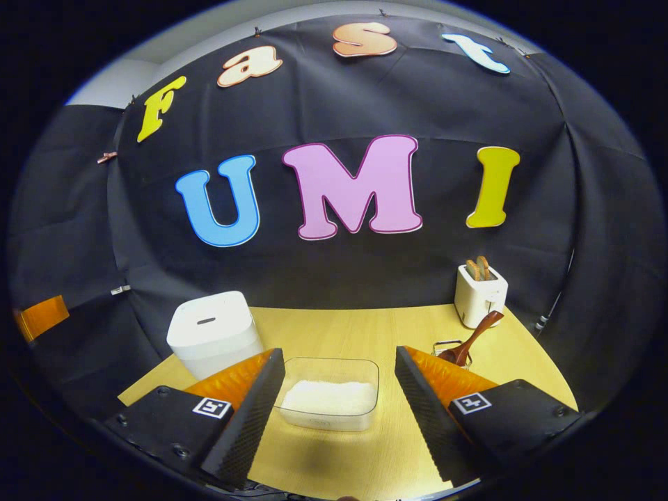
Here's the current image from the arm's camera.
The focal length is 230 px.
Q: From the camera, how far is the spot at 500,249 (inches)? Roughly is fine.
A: 24 in
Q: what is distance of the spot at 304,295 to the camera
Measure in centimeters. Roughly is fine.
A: 78 cm
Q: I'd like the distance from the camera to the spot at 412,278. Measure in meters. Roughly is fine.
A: 0.70 m
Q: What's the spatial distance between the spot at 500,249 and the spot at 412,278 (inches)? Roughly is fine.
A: 13 in
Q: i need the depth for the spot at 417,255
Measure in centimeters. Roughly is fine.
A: 66 cm
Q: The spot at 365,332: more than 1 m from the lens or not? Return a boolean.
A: false
